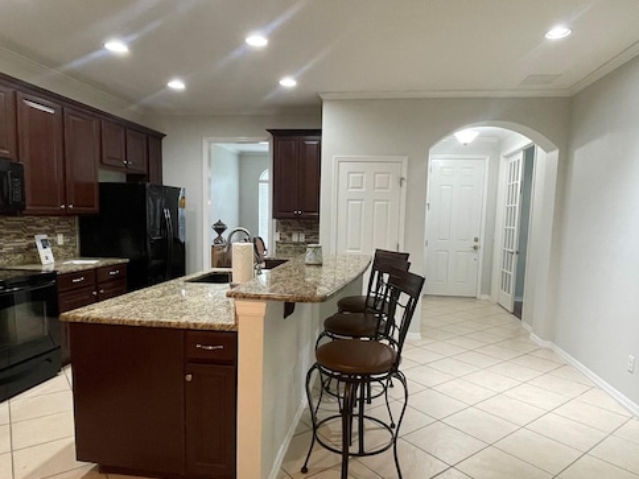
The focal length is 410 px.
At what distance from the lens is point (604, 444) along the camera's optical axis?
8.04ft

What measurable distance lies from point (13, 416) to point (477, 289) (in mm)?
6329

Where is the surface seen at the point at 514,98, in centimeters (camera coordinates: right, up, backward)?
(202, 145, -424)

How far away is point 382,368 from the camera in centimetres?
181

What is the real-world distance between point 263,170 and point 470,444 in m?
7.73

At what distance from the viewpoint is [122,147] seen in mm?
4620

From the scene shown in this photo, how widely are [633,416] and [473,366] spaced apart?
4.00 ft

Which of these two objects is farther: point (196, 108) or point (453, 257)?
point (453, 257)

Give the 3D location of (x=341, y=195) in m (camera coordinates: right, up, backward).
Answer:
(0.24, 0.48, -4.54)

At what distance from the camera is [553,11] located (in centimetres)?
257

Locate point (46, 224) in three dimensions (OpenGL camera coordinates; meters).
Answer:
(-2.68, 0.13, -4.05)

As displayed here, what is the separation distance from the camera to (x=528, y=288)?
4.82 m

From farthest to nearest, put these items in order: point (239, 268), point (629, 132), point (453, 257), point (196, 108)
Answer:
point (453, 257) > point (196, 108) > point (629, 132) > point (239, 268)

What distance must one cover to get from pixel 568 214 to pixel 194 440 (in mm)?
3991

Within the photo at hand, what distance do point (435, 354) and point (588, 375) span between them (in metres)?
1.32

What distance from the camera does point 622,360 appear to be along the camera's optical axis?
3036 millimetres

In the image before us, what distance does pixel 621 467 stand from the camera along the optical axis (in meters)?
2.21

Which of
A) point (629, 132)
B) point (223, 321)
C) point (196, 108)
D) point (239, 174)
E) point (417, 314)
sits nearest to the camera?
point (223, 321)

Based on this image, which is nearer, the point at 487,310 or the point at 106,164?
the point at 106,164

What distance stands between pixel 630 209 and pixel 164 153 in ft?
16.9

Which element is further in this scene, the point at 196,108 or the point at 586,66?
the point at 196,108

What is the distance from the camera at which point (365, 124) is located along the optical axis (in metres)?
4.47

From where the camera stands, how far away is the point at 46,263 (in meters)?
3.77
